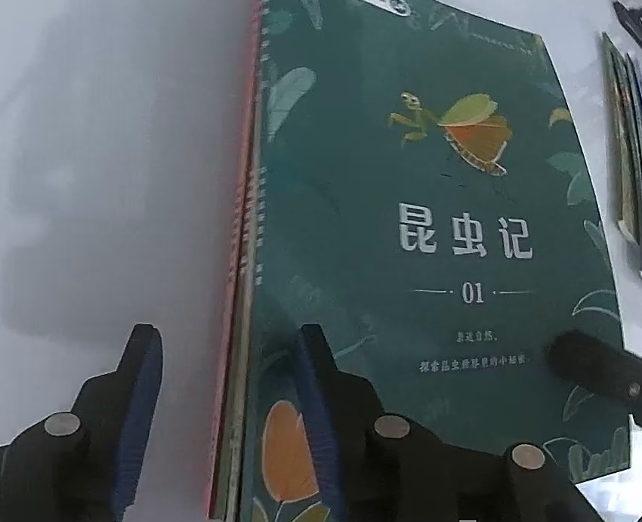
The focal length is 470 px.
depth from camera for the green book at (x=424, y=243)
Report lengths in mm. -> about 159 mm
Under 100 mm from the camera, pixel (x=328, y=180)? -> no
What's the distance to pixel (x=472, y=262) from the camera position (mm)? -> about 167 mm
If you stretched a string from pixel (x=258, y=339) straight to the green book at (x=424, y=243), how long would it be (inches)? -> about 2.7 in
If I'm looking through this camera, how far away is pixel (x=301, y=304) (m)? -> about 0.133 m
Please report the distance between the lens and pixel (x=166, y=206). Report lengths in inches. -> about 5.7 in
